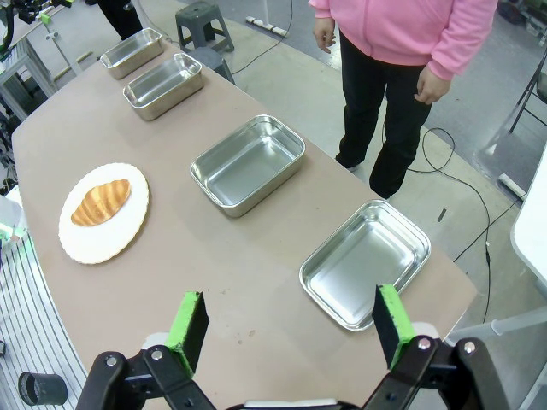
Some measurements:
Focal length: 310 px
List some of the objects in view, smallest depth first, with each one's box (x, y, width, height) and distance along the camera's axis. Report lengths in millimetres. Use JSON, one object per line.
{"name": "white table", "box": [13, 43, 462, 365], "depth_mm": 433}
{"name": "white table", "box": [449, 147, 98, 263], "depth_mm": 463}
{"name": "rectangular metal tray", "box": [300, 200, 131, 131], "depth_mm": 480}
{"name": "white round plate", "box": [59, 163, 90, 101], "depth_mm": 514}
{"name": "brown croissant", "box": [71, 179, 60, 47], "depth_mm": 522}
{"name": "rectangular metal tray", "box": [191, 115, 114, 102], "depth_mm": 569}
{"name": "rectangular metal tray", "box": [123, 53, 80, 67], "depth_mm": 707}
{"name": "rectangular metal tray", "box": [100, 28, 63, 51], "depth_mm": 729}
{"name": "gray plastic stool", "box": [188, 47, 47, 38], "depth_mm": 1492}
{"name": "gray plastic stool", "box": [175, 1, 59, 51], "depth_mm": 1724}

